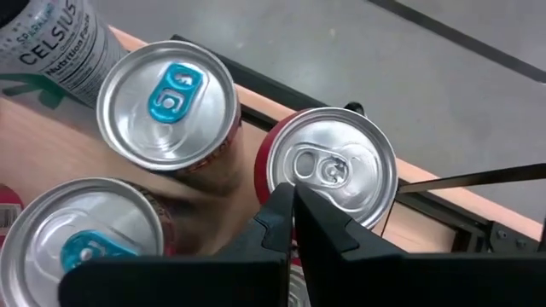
Q1. Which is nearer to us in this shot, the surface at (522, 102) or the surface at (55, 107)? Reply in plain English.
A1. In the comparison between the surface at (522, 102) and the surface at (55, 107), the closer to the camera is the surface at (55, 107).

Q2. Find the distance between the surface at (78, 88) and the camera. Reply in plain English.
A2. The z-distance from the camera to the surface at (78, 88) is 12.1cm.

Q3. Which is closer: the surface at (126, 87), the surface at (135, 14)? Reply in plain English.
A3. Out of the surface at (126, 87) and the surface at (135, 14), closest to the camera is the surface at (126, 87).

Q4. depth check: the surface at (39, 50) vs the surface at (256, 146), which is farther
Reply in plain English.
A4. Of the surface at (39, 50) and the surface at (256, 146), the one farther from the camera is the surface at (256, 146).

Q5. Can you estimate how far the surface at (55, 107) is from the surface at (135, 14)? Reply in plain English.
A5. The 3D distance between the surface at (135, 14) and the surface at (55, 107) comes to 137.5cm.

Q6. Between the surface at (522, 102) and the surface at (126, 87), how far is it? Reply in plain English.
A6. distance from the surface at (126, 87) to the surface at (522, 102) is roughly 166.2cm

Q7. How far is the surface at (78, 88) to the surface at (256, 146)? Reply in plain English.
A7. The surface at (256, 146) lies at a distance from the surface at (78, 88) of about 15.1cm.

